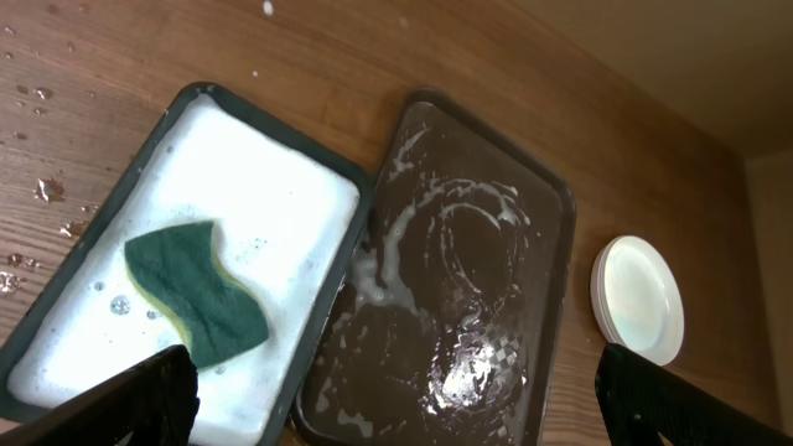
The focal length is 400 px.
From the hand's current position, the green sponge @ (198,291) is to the left.
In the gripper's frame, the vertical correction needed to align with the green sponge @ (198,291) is 10.7 centimetres down.
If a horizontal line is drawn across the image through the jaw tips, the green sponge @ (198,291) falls above it.
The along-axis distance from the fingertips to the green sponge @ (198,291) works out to 17.8 centimetres.
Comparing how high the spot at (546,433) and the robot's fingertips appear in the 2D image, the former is lower.
